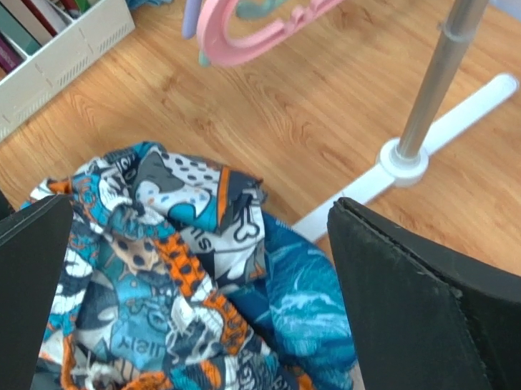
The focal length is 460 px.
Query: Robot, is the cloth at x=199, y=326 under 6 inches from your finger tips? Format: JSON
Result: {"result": false}
